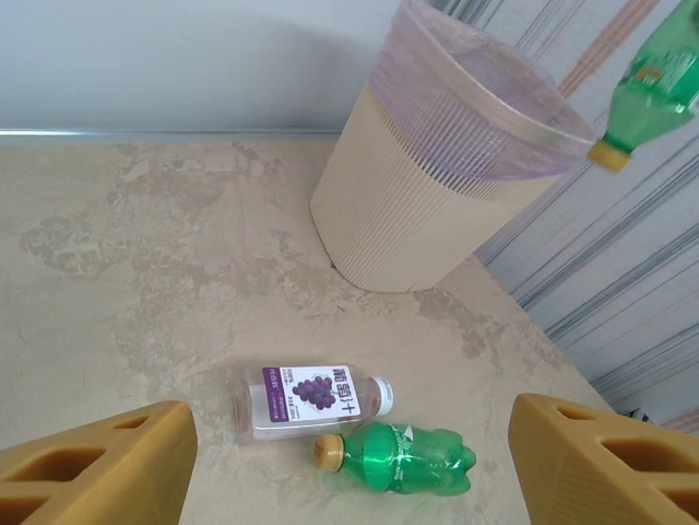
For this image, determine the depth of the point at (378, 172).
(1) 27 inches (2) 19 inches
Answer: 2
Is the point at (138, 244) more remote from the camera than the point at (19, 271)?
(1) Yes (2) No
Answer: 1
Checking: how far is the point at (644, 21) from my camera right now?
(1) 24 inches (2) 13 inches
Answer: 1
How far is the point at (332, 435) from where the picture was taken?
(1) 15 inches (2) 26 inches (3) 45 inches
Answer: 1
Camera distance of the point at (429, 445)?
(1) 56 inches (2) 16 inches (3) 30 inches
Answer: 2
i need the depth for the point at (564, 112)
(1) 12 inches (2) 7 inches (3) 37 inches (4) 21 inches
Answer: 4
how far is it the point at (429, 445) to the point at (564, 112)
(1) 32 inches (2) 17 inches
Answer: 2
